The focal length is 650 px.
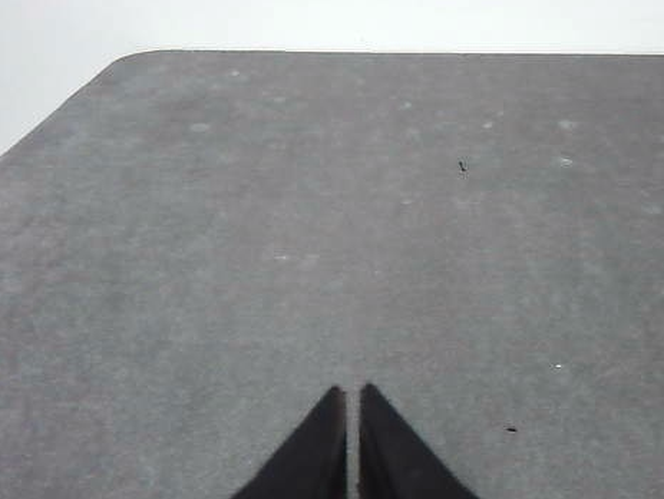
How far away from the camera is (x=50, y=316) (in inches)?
13.19

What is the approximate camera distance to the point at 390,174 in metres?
0.463

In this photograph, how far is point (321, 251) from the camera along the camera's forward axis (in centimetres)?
38.1

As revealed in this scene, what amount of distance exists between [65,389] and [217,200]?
6.97 inches

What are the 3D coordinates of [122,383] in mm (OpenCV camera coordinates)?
(-93, 60, 294)

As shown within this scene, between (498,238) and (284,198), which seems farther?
(284,198)

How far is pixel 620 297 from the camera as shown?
337mm

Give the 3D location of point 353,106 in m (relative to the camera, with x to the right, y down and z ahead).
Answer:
(0.019, -0.127, 0.577)

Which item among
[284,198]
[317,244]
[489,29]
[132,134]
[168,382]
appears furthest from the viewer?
[489,29]

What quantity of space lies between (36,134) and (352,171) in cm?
26.1

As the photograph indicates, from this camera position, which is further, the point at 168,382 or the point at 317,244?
the point at 317,244

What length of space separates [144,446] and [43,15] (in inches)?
23.31

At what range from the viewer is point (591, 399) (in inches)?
10.99

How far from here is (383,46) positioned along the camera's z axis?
0.701 metres

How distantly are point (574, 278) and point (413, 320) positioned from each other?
0.320 ft

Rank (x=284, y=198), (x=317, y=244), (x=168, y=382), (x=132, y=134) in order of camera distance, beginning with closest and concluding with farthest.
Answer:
(x=168, y=382)
(x=317, y=244)
(x=284, y=198)
(x=132, y=134)

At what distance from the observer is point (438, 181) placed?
453 millimetres

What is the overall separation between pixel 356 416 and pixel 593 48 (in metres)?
0.572

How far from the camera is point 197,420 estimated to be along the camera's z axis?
275 mm

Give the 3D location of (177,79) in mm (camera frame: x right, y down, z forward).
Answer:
(-152, -167, 646)

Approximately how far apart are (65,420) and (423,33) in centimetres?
55.4

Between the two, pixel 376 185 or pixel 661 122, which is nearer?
pixel 376 185

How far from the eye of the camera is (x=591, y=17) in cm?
67.4
